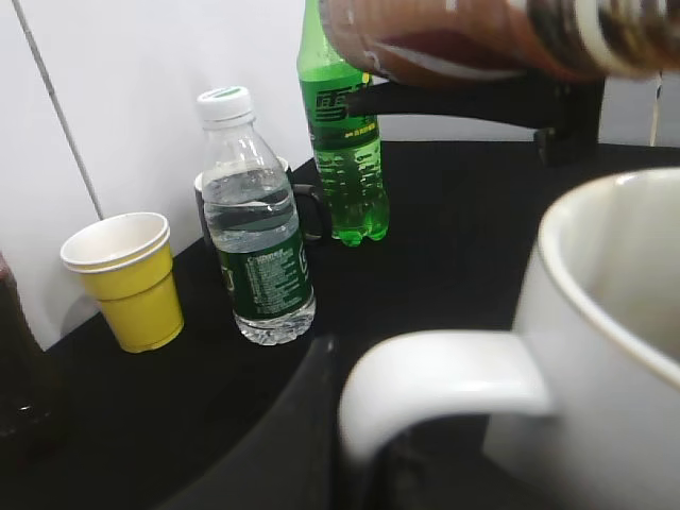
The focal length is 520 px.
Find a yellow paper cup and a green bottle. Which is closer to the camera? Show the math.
Yellow paper cup: pixel (122, 277), depth ≈ 35.1 cm
Green bottle: pixel (346, 138), depth ≈ 44.3 cm
Compare the depths: 35.1 < 44.3
Closer to the camera: yellow paper cup
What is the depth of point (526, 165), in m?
0.593
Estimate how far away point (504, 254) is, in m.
0.434
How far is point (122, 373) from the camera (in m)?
0.365
